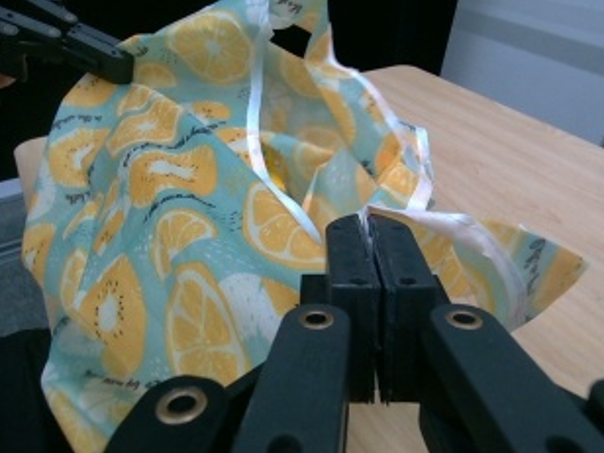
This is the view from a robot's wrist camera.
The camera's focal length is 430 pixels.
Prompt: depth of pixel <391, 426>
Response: Approx. 23 centimetres.

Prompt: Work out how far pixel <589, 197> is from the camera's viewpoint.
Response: Approx. 42 centimetres.

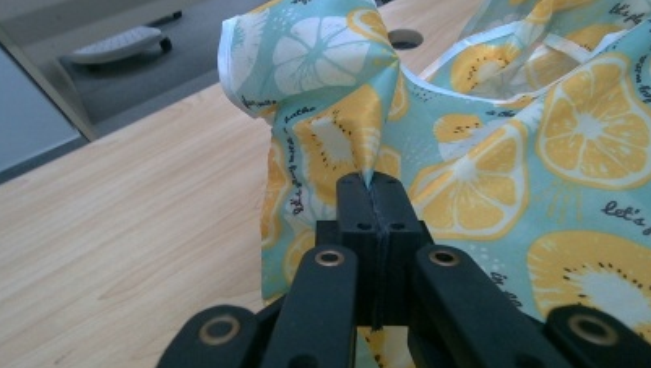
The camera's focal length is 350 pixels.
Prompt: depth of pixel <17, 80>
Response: Approx. 100 centimetres.

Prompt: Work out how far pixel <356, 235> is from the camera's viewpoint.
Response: Approx. 8 centimetres.

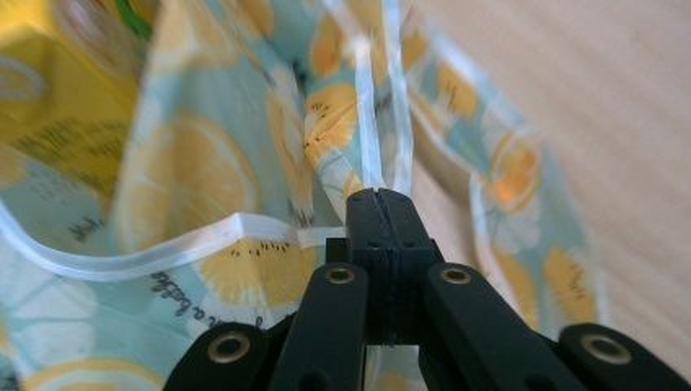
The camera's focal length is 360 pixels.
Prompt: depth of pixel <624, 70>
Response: Approx. 18 centimetres.

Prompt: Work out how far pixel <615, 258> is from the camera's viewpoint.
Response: Approx. 15 centimetres.

